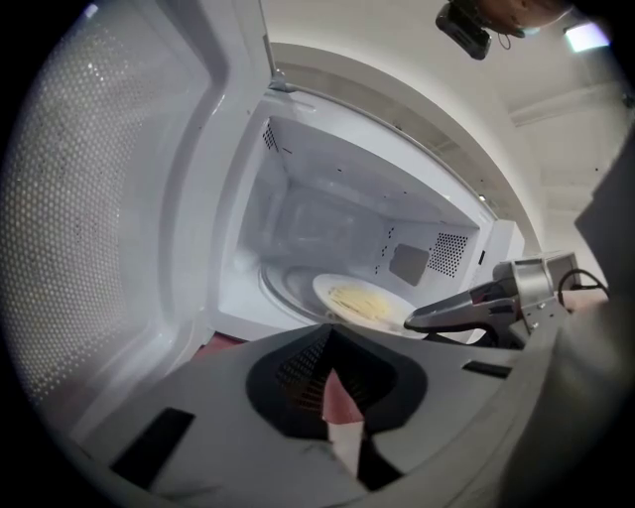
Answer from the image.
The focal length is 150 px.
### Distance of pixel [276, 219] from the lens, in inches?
13.1 inches

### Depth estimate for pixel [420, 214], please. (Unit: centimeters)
24.6 centimeters

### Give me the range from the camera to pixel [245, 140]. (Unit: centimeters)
9.0 centimeters

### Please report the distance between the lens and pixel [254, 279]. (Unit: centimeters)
19.9 centimeters

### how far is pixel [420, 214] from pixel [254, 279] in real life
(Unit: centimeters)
29.9 centimeters

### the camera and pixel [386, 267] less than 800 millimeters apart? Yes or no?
yes

